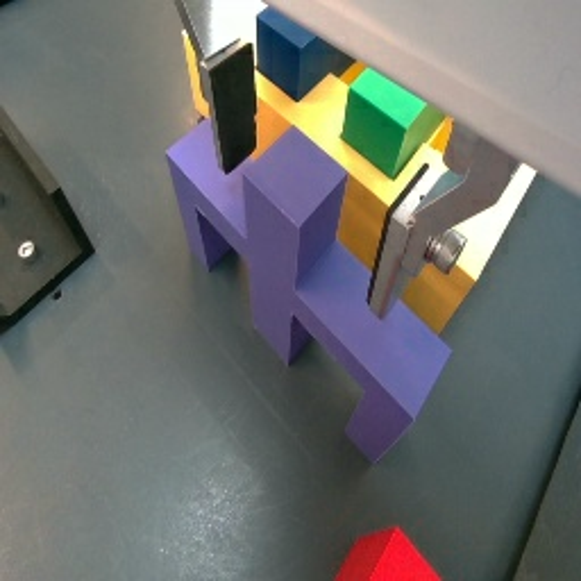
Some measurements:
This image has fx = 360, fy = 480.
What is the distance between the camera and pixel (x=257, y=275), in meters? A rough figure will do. 0.18 meters
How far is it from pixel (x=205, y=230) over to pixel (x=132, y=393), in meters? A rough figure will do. 0.08 meters
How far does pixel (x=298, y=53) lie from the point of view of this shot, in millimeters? 205 millimeters
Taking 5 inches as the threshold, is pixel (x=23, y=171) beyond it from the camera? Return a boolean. true
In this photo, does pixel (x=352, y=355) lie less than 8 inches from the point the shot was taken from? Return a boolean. true
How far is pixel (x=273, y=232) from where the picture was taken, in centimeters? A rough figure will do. 14 centimeters
